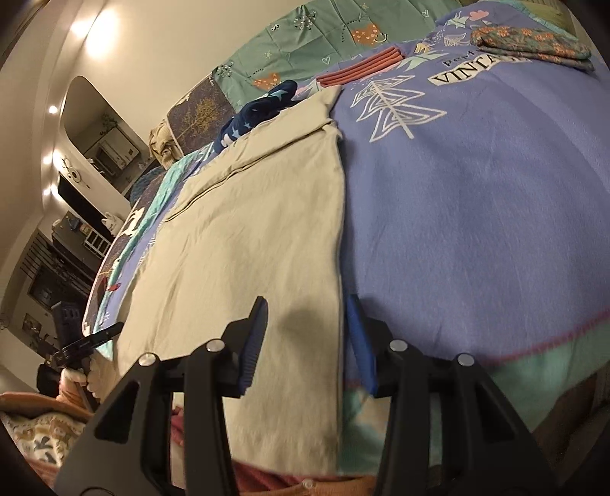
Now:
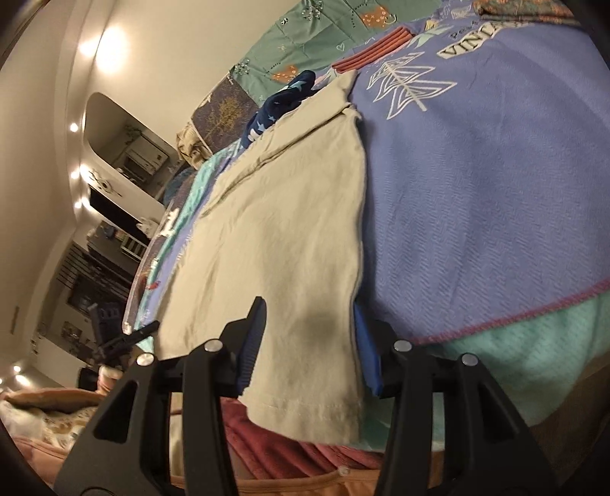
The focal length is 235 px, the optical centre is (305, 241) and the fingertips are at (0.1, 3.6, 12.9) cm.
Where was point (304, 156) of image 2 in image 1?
[278, 171]
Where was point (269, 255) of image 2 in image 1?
[237, 278]
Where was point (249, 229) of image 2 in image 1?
[216, 244]
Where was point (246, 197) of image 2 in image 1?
[214, 207]
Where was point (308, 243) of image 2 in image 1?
[280, 269]
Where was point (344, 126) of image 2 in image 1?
[324, 144]
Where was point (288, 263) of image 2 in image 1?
[257, 290]
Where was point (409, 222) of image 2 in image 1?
[390, 259]
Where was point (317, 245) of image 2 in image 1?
[290, 273]
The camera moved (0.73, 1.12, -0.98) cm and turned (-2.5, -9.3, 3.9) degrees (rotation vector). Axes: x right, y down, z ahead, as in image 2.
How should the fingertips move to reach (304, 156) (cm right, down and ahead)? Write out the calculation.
In image 1: (278, 171)
Lens distortion: small
With the camera's turn undone = (278, 171) rotated by (2.5, 9.3, -3.9) degrees = (311, 161)
Shift in x = 311 − 304 = 7 px, too small to triangulate
Estimated depth ≈ 26.0 cm
Right of the camera ≈ -0.2 cm
Down from the camera ≈ -9.8 cm
Offset = (right, down, depth) − fingertips = (-0.2, -9.8, 26.0) − (0.1, 3.6, 12.9) = (-0.3, -13.4, 13.1) cm
Between the fingers? no
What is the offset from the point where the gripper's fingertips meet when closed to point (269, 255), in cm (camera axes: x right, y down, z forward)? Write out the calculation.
In image 1: (237, 278)
Lens distortion: small
With the camera's turn undone = (237, 278) rotated by (2.5, 9.3, -3.9) degrees = (279, 270)
Shift in y = 270 − 255 = 15 px
Pixels from centre = 270 − 241 = 29 px
Depth = (focal length × move down − pixels from centre × move ahead) / shift = (235 × 1.12 − 29 × (-0.98)) / 15 = (263.2 − (-28.42)) / 15 = 291.62 / 15 = 19.4 cm
Right of the camera = (x − centre x) × depth / focal length = (269 − 305) × 19.4 / 235 = -3.0 cm
Down from the camera = (y − centre y) × depth / focal length = (255 − 241) × 19.4 / 235 = 1.2 cm
Offset = (right, down, depth) − fingertips = (-3.0, 1.2, 19.4) − (0.1, 3.6, 12.9) = (-3.1, -2.4, 6.5) cm
Between the fingers? no
